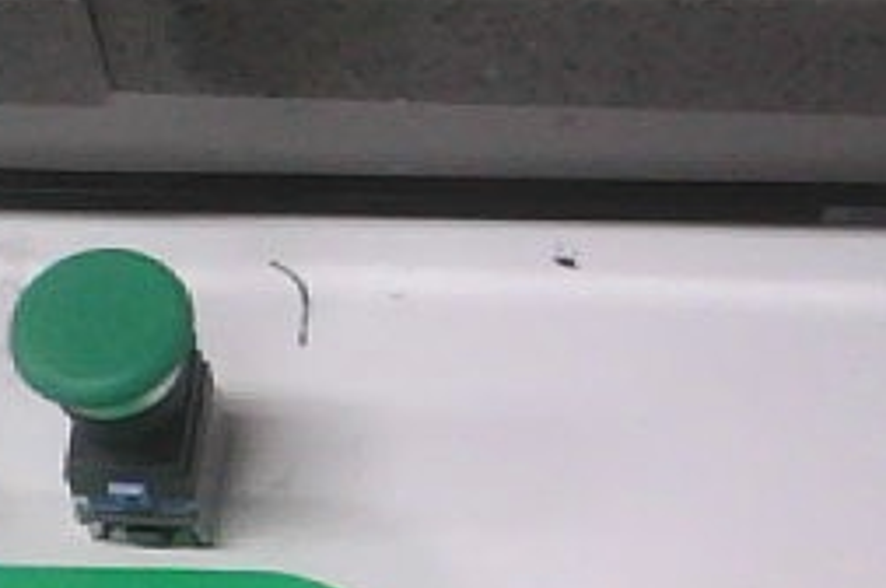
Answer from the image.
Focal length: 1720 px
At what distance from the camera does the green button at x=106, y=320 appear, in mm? about 353 mm
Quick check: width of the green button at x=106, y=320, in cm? about 4 cm
